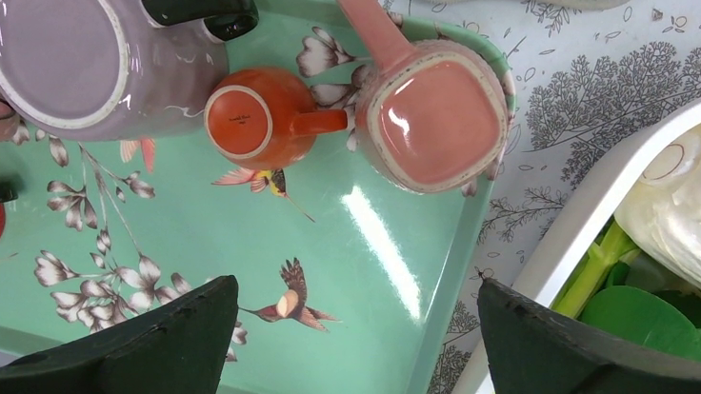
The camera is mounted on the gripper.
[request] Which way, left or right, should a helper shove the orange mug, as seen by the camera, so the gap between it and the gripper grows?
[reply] left
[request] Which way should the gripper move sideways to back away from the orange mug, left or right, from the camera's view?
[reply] right
